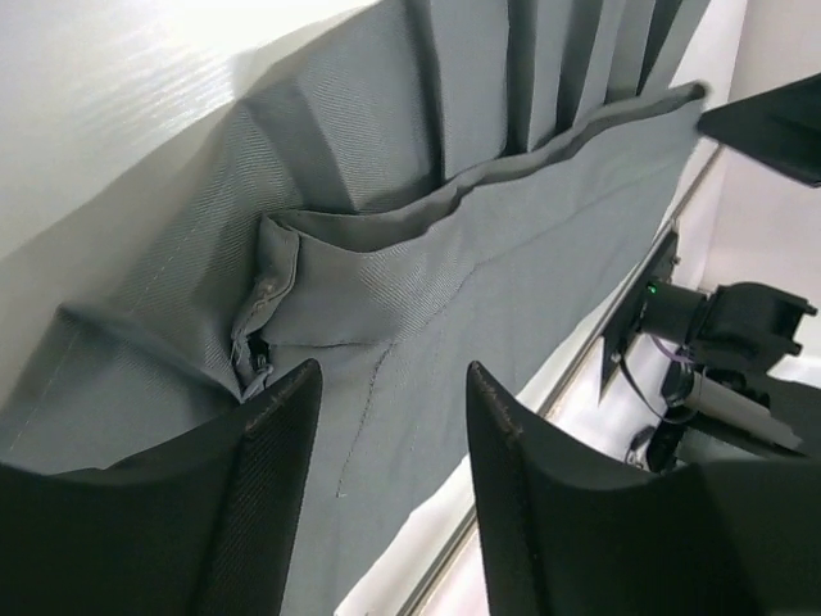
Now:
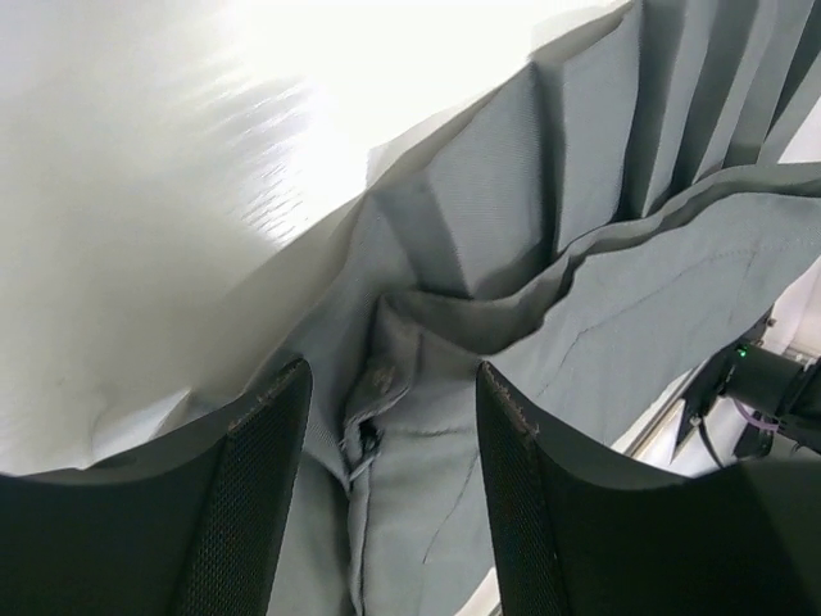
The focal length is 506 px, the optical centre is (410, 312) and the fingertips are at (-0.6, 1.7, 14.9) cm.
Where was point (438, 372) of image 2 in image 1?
[321, 273]
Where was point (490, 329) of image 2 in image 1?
[377, 238]
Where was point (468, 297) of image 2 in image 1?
[355, 212]
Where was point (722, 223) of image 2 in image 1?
[608, 155]
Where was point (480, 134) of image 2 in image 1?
[352, 49]
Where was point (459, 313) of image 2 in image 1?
[346, 227]
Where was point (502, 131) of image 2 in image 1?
[376, 50]
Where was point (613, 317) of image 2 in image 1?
[510, 251]
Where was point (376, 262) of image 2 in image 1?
[253, 173]
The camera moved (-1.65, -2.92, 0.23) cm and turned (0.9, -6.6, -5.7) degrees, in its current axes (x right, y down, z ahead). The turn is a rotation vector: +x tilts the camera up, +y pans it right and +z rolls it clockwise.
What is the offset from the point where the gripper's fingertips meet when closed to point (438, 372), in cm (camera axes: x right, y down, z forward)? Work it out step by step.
Same point in image 1: (321, 273)
Lens distortion: small
With the camera's turn undone = (321, 273) rotated by (-0.9, 6.6, 5.7) degrees = (384, 276)
Shift in y = 276 - 372 = -96 px
Pixels from centre = 276 - 312 = -36 px
Depth = (focal length · move down - pixels from centre · move ahead) / shift = (506 · (-2.92) - (-36) · 0.23) / (-96) = (-1477.52 - (-8.28)) / (-96) = -1469.24 / (-96) = 15.3 cm
Right of the camera = (x - centre x) · depth / focal length = (438 - 410) · 15.3 / 506 = 0.8 cm
Down from the camera = (y - centre y) · depth / focal length = (372 - 312) · 15.3 / 506 = 1.8 cm
From the fingertips = (right, down, depth) - fingertips = (0.8, 1.8, 15.3) - (-0.6, 1.7, 14.9) = (1.4, 0.1, 0.4) cm
If I closed now, would that point be between the fingertips? yes
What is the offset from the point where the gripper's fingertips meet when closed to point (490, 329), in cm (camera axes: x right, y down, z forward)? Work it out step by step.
Same point in image 1: (377, 238)
Lens distortion: small
With the camera's turn undone = (377, 238) rotated by (-0.9, 6.6, 5.7) degrees = (442, 246)
Shift in y = 246 - 329 = -83 px
Pixels from centre = 246 - 312 = -66 px
Depth = (focal length · move down - pixels from centre · move ahead) / shift = (506 · (-2.92) - (-66) · 0.23) / (-83) = (-1477.52 - (-15.18)) / (-83) = -1462.34 / (-83) = 17.6 cm
Right of the camera = (x - centre x) · depth / focal length = (490 - 410) · 17.6 / 506 = 2.8 cm
Down from the camera = (y - centre y) · depth / focal length = (329 - 312) · 17.6 / 506 = 0.6 cm
From the fingertips = (right, down, depth) - fingertips = (2.8, 0.6, 17.6) - (-0.6, 1.7, 14.9) = (3.4, -1.1, 2.7) cm
If I closed now, would that point be between the fingertips? no
